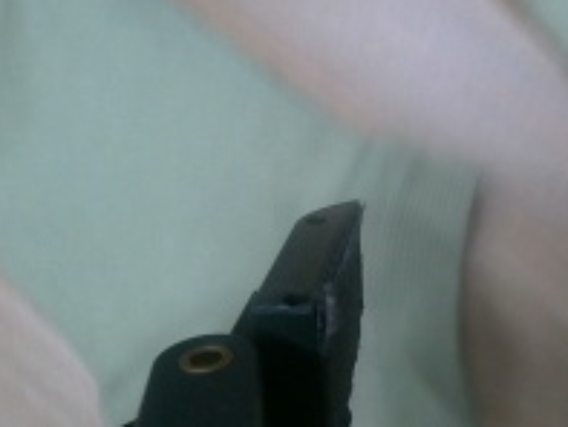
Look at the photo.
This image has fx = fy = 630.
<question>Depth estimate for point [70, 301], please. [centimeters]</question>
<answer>Around 15.7 cm</answer>
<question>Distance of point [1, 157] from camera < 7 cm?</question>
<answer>No</answer>
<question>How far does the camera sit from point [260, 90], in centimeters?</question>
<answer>Around 16.1 cm</answer>
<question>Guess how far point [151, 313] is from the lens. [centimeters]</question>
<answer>Around 15.0 cm</answer>
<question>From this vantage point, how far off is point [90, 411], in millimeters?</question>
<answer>Around 150 mm</answer>
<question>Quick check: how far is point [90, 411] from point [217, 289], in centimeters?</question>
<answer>Around 3.9 cm</answer>
